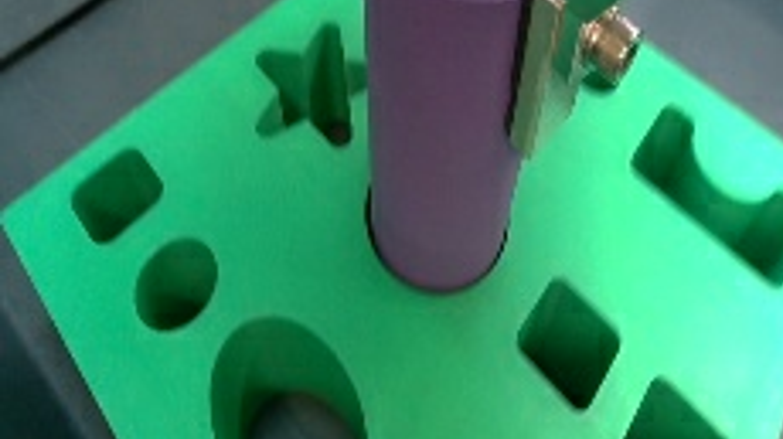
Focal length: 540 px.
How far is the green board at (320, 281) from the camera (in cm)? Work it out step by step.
Actual size ≈ 26.0 cm
Endpoints: (35, 189), (777, 428)
Apparent size = √((777 - 35)² + (428 - 189)²) = 780 px
Distance from the camera = focal length · actual size / apparent size = 540 · 26.0 / 780 = 18.0 cm
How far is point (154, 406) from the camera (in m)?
0.158
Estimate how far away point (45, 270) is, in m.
0.178
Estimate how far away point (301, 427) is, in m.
0.204
